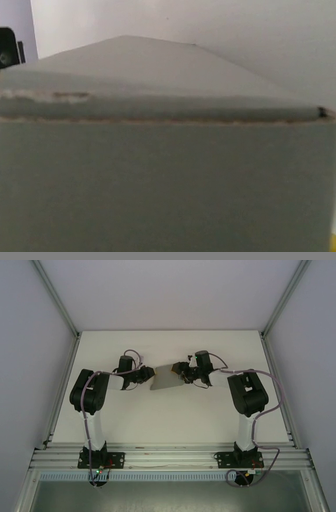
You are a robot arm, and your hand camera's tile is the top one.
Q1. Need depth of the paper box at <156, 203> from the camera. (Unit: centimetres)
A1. 5 cm.

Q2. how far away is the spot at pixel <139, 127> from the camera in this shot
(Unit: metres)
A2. 0.05 m.

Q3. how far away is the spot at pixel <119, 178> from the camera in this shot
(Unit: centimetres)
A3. 5 cm.

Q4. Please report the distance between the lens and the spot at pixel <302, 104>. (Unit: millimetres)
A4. 48 mm.

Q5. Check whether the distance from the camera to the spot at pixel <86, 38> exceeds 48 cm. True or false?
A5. False.

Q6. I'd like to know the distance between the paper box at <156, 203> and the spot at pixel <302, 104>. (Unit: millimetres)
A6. 25 mm.

